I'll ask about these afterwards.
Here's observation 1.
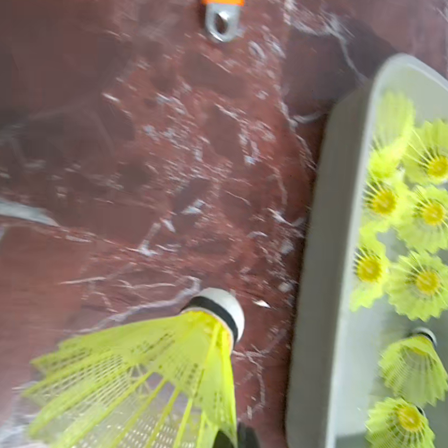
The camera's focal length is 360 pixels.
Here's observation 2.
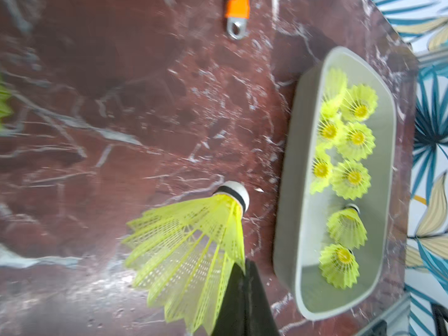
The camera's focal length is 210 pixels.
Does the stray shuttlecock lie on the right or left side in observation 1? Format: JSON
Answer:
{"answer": "right"}
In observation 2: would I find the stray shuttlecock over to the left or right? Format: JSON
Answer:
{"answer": "right"}
